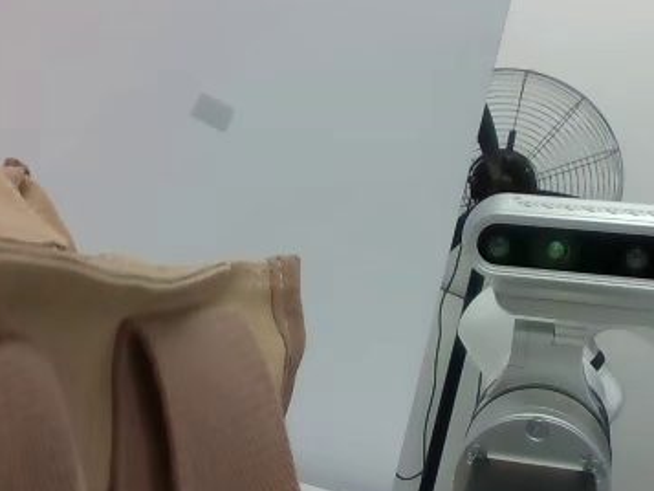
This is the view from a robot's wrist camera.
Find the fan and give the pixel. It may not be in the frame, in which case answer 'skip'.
(545, 147)
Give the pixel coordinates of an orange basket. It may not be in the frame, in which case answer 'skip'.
skip
